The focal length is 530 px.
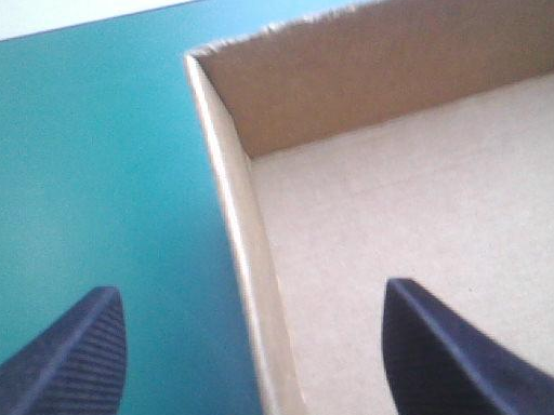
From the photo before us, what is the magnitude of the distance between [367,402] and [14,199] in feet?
0.65

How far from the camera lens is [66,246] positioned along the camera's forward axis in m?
0.26

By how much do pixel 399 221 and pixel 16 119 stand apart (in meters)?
0.21

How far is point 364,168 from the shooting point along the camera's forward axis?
0.26 metres

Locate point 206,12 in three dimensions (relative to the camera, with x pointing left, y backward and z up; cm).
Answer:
(4.2, -31.2, 11.7)

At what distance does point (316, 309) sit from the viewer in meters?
0.24

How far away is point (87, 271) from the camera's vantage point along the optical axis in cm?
25.6

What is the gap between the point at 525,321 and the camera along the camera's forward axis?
229mm

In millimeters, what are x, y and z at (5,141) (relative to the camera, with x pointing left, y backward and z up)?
(149, -288, 37)

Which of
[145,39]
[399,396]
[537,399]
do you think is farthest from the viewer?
[145,39]

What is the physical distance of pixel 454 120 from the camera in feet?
0.87

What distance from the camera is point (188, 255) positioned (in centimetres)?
25.5

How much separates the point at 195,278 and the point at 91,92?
0.418ft

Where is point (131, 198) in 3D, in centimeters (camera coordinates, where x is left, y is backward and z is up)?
(7.4, -26.9, 0.5)

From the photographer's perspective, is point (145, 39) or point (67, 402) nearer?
point (67, 402)

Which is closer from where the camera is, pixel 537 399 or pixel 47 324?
pixel 537 399

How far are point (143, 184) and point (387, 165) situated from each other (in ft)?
0.40

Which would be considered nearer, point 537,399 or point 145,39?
point 537,399

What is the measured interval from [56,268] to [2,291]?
2.7 cm

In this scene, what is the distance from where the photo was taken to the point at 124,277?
0.25m

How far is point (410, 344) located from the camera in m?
0.10

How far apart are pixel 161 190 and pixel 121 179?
23mm

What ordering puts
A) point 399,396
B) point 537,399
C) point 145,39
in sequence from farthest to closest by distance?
point 145,39 > point 399,396 > point 537,399
